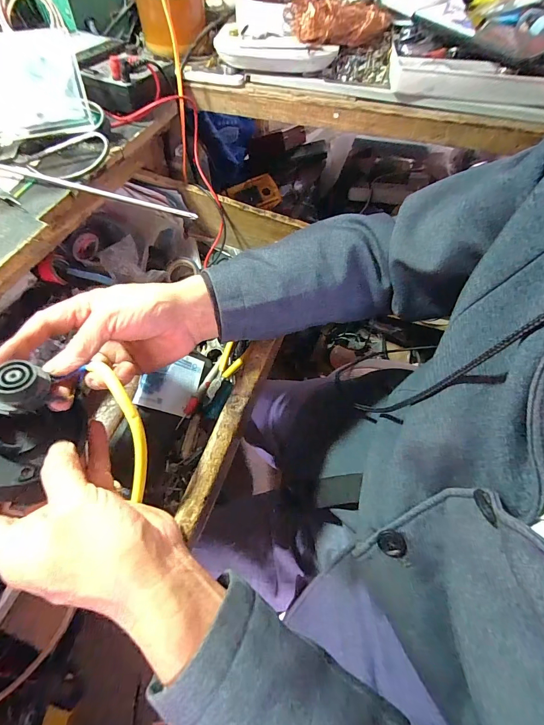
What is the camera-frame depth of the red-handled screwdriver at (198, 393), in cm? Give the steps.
Edge pixels: (218, 362), (178, 428)
True size across the line of sight ≈ 9.1 cm
Size in pixels = sqrt((218 - 178)^2 + (428 - 362)^2) = 77 px
Focal length ≈ 340 px
Distance from the camera = focal length * true size / size in pixels = 340 * 9.1 / 77 = 40.2 cm
